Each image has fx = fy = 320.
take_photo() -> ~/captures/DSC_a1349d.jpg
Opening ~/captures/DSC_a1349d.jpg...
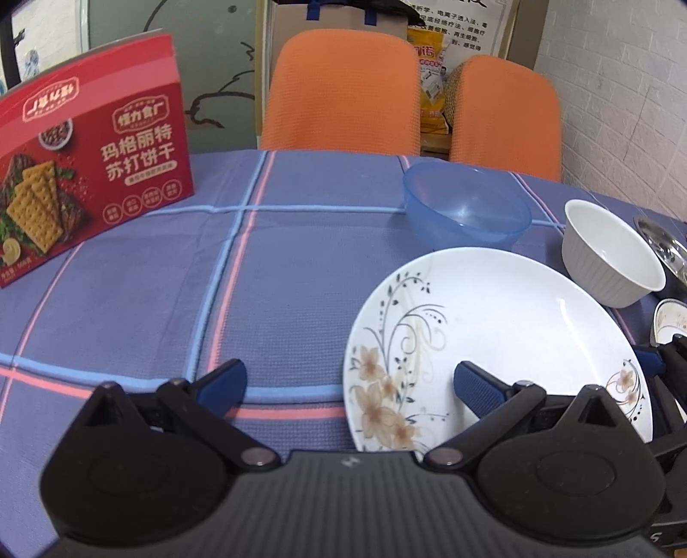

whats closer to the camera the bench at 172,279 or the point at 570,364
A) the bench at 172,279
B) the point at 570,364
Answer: B) the point at 570,364
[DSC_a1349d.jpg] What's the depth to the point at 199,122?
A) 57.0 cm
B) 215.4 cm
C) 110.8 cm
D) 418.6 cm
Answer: C) 110.8 cm
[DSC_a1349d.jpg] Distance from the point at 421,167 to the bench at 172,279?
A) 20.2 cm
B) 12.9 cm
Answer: A) 20.2 cm
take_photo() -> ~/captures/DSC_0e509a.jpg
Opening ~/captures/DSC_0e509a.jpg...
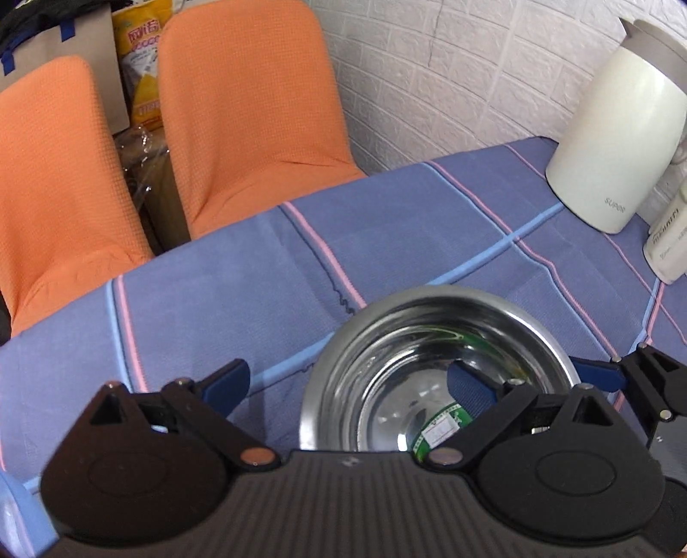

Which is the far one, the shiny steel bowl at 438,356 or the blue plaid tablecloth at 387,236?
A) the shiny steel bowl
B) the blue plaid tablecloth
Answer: B) the blue plaid tablecloth
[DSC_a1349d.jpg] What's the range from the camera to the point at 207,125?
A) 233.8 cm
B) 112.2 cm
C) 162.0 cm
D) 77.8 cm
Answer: B) 112.2 cm
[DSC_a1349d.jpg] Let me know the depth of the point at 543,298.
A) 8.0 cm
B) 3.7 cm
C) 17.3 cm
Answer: C) 17.3 cm
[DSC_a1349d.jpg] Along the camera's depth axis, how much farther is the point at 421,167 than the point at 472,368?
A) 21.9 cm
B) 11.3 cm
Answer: B) 11.3 cm
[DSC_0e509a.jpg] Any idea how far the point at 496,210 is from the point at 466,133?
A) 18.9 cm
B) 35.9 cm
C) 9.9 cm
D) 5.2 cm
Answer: B) 35.9 cm
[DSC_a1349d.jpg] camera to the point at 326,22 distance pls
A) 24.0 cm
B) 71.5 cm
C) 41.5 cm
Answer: B) 71.5 cm
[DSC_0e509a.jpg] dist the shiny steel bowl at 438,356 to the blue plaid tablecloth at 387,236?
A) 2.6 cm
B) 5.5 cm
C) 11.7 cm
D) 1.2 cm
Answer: C) 11.7 cm
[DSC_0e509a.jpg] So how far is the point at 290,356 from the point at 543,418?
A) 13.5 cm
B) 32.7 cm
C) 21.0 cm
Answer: A) 13.5 cm
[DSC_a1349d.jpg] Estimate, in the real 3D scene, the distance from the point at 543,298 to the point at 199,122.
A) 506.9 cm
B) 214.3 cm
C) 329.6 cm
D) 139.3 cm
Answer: D) 139.3 cm
